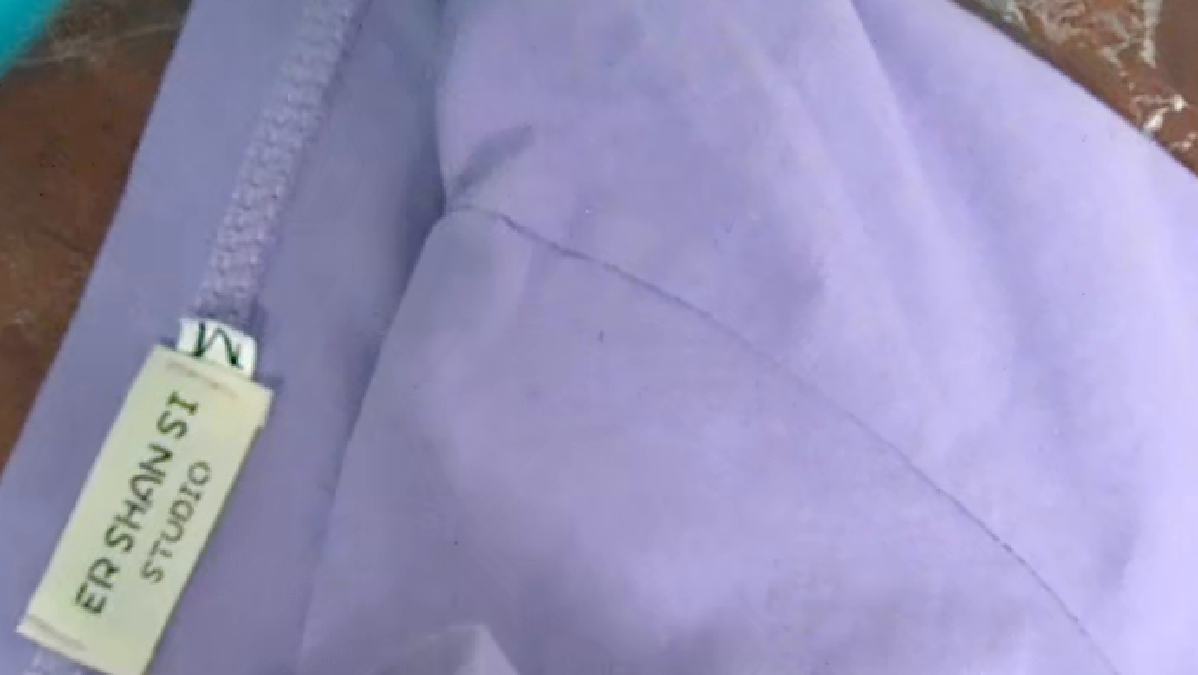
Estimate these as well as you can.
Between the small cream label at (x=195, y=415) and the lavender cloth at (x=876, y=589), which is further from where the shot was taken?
the lavender cloth
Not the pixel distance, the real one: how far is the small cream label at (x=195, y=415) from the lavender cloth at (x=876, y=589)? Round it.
10 centimetres
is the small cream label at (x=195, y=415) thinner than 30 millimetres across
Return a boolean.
true
